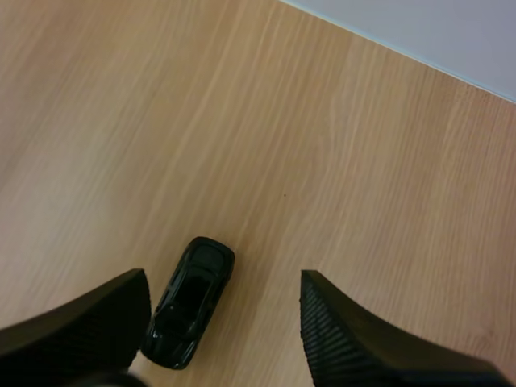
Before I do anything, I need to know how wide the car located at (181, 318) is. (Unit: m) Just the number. 0.026
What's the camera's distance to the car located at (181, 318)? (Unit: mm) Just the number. 155
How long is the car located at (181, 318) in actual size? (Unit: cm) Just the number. 6.6
